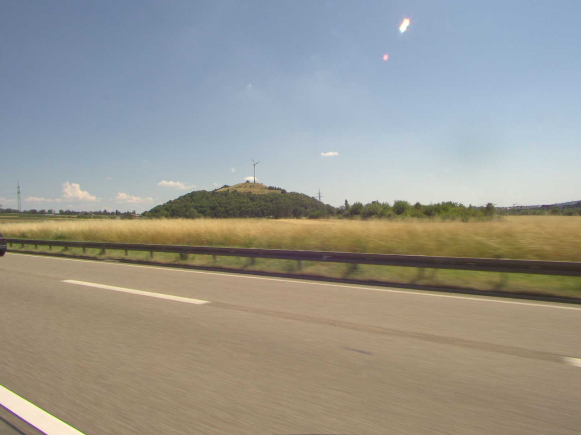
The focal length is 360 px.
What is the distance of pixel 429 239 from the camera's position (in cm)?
1363

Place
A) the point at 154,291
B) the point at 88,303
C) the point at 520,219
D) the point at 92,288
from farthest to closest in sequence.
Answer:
the point at 520,219, the point at 92,288, the point at 154,291, the point at 88,303

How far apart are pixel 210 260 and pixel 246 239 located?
10.8 ft

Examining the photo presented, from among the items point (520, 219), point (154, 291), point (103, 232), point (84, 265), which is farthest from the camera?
point (103, 232)

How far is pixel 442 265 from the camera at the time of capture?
875 cm

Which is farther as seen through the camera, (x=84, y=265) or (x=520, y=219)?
(x=84, y=265)

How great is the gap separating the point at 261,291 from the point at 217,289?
4.04ft

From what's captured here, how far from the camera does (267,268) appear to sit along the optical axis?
1217 centimetres

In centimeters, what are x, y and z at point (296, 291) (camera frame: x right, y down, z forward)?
(15, 174, 865)

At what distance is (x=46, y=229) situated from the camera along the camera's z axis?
2975 cm

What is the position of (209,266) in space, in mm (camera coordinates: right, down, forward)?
(-2997, 1773, 13435)

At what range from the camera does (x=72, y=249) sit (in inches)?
827

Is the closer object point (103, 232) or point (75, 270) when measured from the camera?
point (75, 270)

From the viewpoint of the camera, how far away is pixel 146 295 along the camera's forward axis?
838 cm

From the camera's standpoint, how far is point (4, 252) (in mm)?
20380

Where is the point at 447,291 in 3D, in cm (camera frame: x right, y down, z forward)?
(382, 174, 839)

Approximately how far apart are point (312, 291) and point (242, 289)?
1.77 m

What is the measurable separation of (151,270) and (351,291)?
25.9 ft

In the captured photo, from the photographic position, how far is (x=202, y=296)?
8145mm

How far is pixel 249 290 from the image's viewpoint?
29.3 feet

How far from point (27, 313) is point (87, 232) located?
21159mm

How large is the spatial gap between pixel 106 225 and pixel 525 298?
2489cm

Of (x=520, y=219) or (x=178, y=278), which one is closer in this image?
(x=178, y=278)
